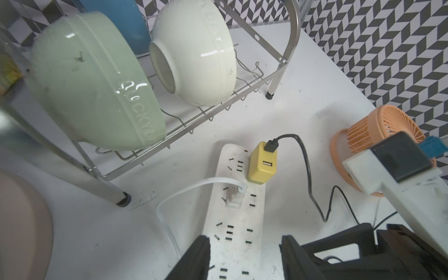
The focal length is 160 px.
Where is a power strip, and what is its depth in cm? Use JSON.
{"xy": [232, 226], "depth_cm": 19.8}
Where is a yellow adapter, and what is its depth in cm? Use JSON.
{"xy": [262, 168], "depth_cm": 19.3}
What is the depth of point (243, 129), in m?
0.296
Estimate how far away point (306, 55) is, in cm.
49.2
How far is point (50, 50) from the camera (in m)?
0.092
